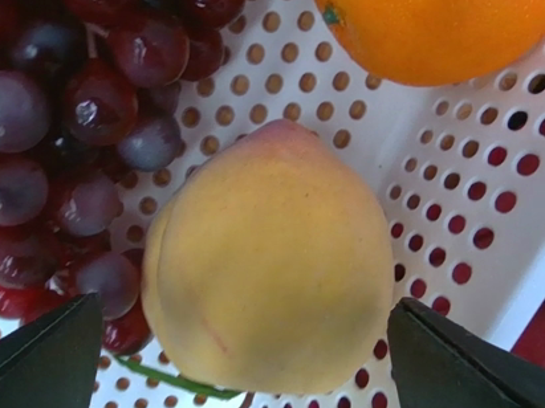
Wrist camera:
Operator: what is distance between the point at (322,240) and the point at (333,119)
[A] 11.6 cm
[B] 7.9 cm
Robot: B
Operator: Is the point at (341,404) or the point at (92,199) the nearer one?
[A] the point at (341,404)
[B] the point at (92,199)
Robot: B
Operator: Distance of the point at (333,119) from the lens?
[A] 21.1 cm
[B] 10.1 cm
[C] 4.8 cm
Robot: A
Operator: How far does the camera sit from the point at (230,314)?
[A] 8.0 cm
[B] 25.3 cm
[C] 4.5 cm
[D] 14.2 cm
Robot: D
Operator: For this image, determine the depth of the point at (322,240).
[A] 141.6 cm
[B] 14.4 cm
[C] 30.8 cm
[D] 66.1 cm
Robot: B
